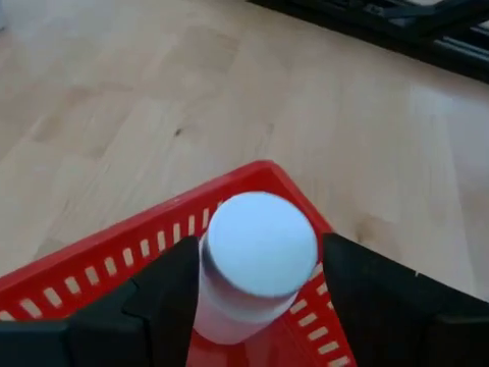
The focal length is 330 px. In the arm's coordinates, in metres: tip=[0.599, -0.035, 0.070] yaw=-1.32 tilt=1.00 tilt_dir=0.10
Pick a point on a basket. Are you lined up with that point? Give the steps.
Basket: pixel (144, 245)
Spot straight below the gripper: (258, 244)
Offset right in the image ~ -0.037 m
Offset up in the image ~ 0.007 m
Image right, in the arm's axes = (cos(yaw), sin(yaw)) = (cos(-1.32), sin(-1.32)) = (0.248, -0.969)
Image up, in the arm's axes = (-sin(yaw), cos(yaw)) = (0.969, 0.248)
Move = offset right * image right + offset up * image up = -0.037 * (0.248, -0.969) + 0.007 * (0.969, 0.248) = (-0.002, 0.038) m
Target = tip + move = (0.599, -0.035) + (-0.002, 0.038) = (0.597, 0.003) m
Distance to move = sqrt((-0.002)**2 + 0.038**2) = 0.038 m
Lined up (within 0.02 m)? 0.038 >= 0.02, so no
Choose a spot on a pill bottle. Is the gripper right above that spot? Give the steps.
Pill bottle: pixel (258, 267)
Spot straight below the gripper: (258, 244)
Offset right in the image ~ -0.003 m
Offset up in the image ~ -0.012 m
Image right, in the arm's axes = (cos(yaw), sin(yaw)) = (cos(-1.32), sin(-1.32)) = (0.248, -0.969)
Image up, in the arm's axes = (-sin(yaw), cos(yaw)) = (0.969, 0.248)
Move = offset right * image right + offset up * image up = -0.003 * (0.248, -0.969) + (-0.012) * (0.969, 0.248) = (-0.012, 0.000) m
Target = tip + move = (0.599, -0.035) + (-0.012, 0.000) = (0.587, -0.035) m
Distance to move = sqrt((-0.012)**2 + 0.000**2) = 0.012 m
Lined up (within 0.02 m)? 0.012 < 0.02, so yes
